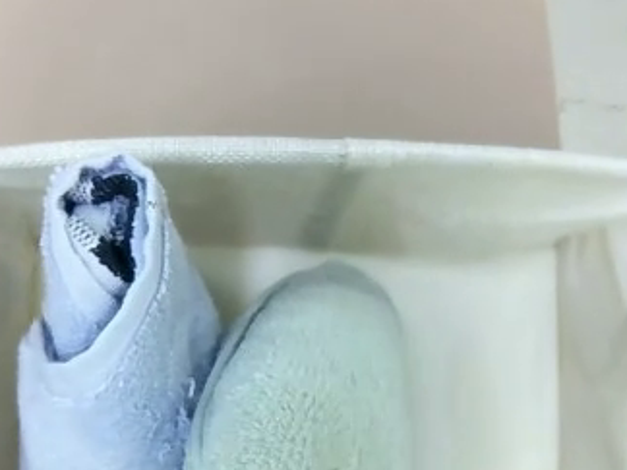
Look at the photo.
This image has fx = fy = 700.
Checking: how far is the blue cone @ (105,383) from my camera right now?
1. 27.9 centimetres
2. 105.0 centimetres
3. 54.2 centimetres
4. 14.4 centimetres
4

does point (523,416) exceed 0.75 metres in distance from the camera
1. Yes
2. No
2

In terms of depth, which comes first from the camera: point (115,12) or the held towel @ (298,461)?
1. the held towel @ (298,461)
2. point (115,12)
1

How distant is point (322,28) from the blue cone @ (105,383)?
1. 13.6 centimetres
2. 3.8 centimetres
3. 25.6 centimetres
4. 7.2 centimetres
3

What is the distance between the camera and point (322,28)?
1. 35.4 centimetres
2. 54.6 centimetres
1

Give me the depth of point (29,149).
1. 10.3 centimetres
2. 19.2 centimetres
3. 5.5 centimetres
2

